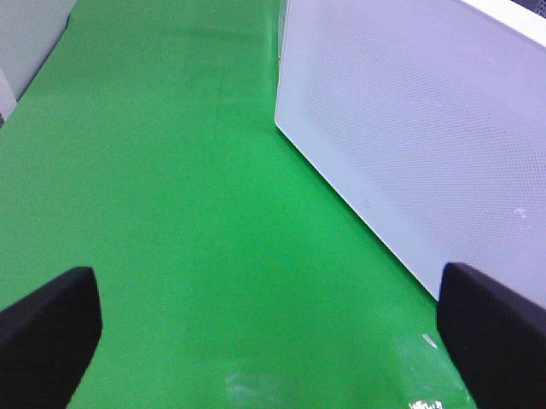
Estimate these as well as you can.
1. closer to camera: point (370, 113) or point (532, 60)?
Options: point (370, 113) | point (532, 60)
point (532, 60)
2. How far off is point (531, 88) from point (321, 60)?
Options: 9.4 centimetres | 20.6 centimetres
20.6 centimetres
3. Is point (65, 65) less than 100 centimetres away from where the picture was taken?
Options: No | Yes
Yes
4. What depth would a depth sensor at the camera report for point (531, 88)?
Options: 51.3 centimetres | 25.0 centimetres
25.0 centimetres
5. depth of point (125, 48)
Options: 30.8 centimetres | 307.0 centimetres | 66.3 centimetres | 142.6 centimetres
66.3 centimetres
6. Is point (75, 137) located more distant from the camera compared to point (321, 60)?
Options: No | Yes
Yes
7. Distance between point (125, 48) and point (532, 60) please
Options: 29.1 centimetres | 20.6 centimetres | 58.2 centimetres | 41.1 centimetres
58.2 centimetres
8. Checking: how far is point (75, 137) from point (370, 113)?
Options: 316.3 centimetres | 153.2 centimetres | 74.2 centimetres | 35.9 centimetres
35.9 centimetres
